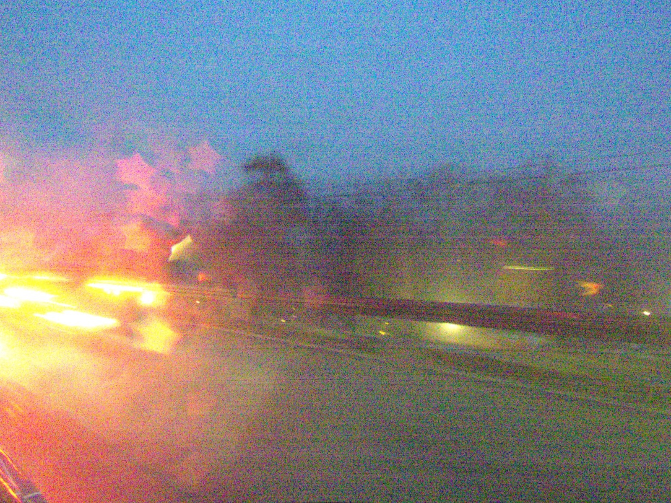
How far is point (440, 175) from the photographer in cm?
4901

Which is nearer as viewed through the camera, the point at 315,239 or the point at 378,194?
the point at 315,239

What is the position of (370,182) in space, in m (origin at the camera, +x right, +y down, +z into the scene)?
(5.11, -9.76, 60.63)

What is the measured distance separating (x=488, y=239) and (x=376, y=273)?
44.0 ft

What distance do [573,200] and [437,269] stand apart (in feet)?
62.1

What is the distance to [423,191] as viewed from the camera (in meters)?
47.6

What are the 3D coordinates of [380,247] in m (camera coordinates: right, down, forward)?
(5.31, -0.48, 49.64)

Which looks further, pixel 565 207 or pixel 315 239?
pixel 565 207

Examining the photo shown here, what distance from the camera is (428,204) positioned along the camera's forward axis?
52.6 metres

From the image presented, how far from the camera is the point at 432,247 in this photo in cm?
4829

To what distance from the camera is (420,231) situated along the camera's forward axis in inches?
2002

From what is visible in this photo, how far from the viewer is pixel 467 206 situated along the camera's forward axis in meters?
62.7

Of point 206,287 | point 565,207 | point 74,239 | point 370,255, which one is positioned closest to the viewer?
point 206,287

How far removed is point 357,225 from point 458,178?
15026 mm

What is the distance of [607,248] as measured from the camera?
1755 inches

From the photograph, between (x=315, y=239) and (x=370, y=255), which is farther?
(x=370, y=255)

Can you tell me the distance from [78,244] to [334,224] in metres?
32.1

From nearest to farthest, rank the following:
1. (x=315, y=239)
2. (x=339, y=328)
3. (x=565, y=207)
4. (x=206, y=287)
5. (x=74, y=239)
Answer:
(x=206, y=287) < (x=315, y=239) < (x=74, y=239) < (x=565, y=207) < (x=339, y=328)

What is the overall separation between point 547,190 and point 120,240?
53804 millimetres

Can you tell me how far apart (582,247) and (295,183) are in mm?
32309

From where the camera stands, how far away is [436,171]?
52037 millimetres

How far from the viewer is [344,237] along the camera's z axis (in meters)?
57.2

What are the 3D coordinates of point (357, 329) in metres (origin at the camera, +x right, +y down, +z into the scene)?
(3.13, 10.55, 58.04)
